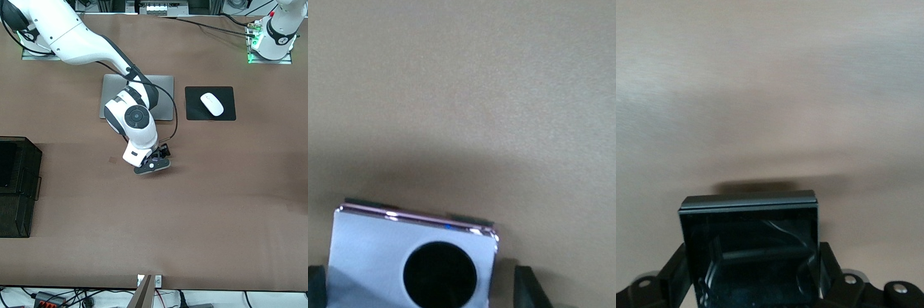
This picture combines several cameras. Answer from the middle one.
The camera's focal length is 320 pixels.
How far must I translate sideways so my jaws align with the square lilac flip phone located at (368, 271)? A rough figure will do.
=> Maybe 2 centimeters to the left.
